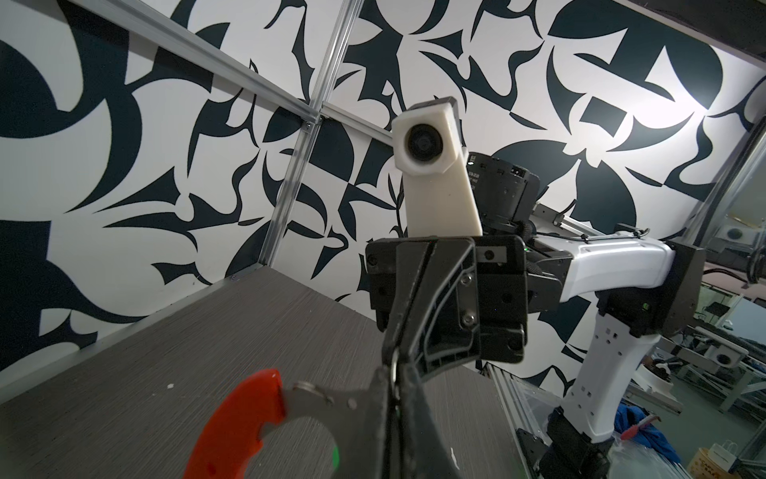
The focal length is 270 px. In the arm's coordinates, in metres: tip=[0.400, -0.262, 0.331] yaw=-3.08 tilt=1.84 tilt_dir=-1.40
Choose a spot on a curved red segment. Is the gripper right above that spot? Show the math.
Curved red segment: at (229, 443)
Where the gripper would land: (390, 381)
Offset right in the picture ~ -0.046 m
Offset up in the picture ~ 0.000 m
Picture right, in the arm's axes = (cos(yaw), sin(yaw)) = (cos(-3.08), sin(-3.08)) = (-0.998, -0.062)
Picture up, in the arm's axes = (-sin(yaw), cos(yaw)) = (0.062, -0.998)
Move = offset right * picture right + offset up * picture up = -0.046 * (-0.998, -0.062) + 0.000 * (0.062, -0.998) = (0.046, 0.003) m
Goal = tip + move = (0.400, -0.262) + (0.046, 0.003) = (0.446, -0.259) m
Length of the move = sqrt(0.046**2 + 0.003**2) = 0.046 m
Lined up (within 0.02 m)? 0.046 >= 0.02, so no
